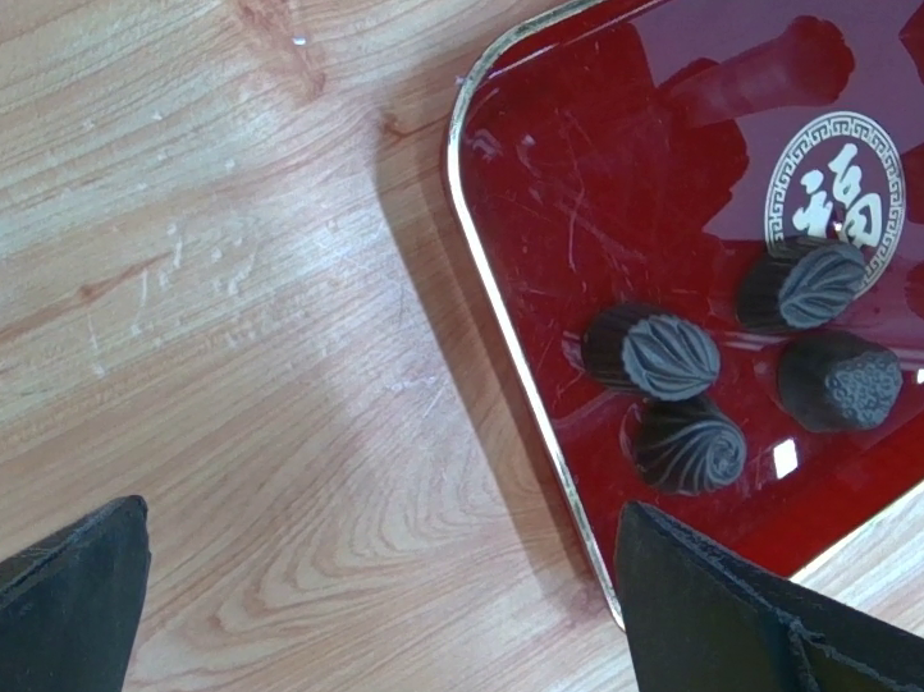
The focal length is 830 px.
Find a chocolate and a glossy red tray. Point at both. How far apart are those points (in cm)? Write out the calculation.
Chocolate: at (649, 352), depth ≈ 20.7 cm
Glossy red tray: at (746, 70), depth ≈ 21.9 cm
Difference across the image ≈ 8.2 cm
Depth difference = 21.9 - 20.7 = 1.2 cm
Distance = sqrt(difference across the image^2 + depth difference^2) = sqrt(8.2^2 + 1.2^2) = 8.3 cm
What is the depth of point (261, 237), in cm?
18.3
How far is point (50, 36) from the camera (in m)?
0.16
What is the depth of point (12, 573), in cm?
10.3
